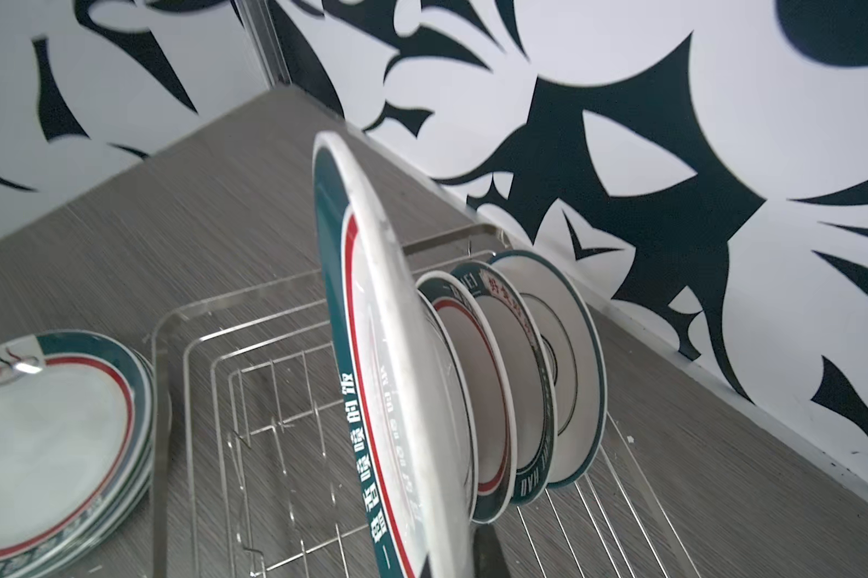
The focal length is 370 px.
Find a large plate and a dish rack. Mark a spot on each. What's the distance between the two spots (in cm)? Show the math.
Large plate: at (58, 391), depth ≈ 34.5 cm
Dish rack: at (263, 557), depth ≈ 32.3 cm
Gap in the image plane ≈ 24.5 cm
Depth gap = 34.5 - 32.3 = 2.2 cm
Distance = √(gap in the image plane² + depth gap²) = √(24.5² + 2.2²) = 24.6 cm
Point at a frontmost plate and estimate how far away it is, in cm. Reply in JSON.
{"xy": [438, 518], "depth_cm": 6.6}
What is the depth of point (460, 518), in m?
0.068
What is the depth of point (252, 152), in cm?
53.9
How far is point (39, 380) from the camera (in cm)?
34.6
